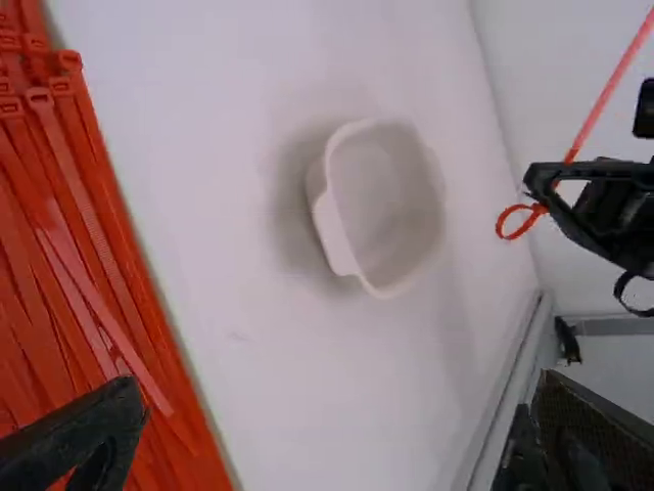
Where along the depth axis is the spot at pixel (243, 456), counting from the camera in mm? 241
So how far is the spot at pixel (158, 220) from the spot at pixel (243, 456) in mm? 150
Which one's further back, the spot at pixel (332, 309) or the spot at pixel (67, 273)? spot at pixel (332, 309)
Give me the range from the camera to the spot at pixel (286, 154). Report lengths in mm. 313
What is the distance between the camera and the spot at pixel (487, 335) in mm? 607
